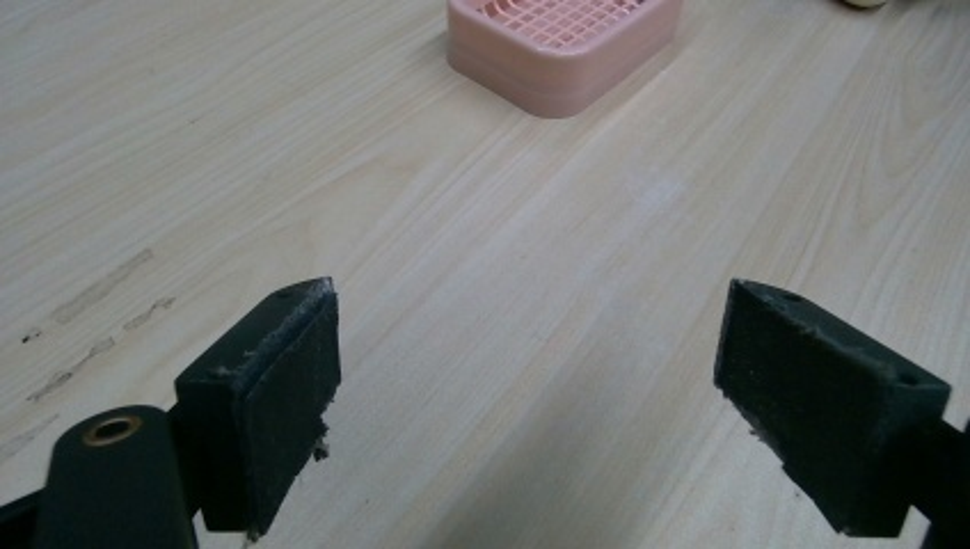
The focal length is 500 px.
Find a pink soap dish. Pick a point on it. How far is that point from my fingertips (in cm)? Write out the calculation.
Where the fingertips would meet: at (527, 307), depth ≈ 11.4 cm
Pink soap dish: at (547, 51), depth ≈ 22.3 cm
Ahead = object depth - fingertip depth = 22.3 - 11.4 = 10.9 cm
Right of the fingertips ≈ 1.9 cm
Down from the fingertips ≈ -10.8 cm
Total distance = √(ahead² + right² + down²) = √(10.9² + 1.9² + (-10.8)²) = 15.5 cm
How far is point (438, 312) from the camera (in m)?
0.191
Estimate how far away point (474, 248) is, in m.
0.207
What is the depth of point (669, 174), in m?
0.230
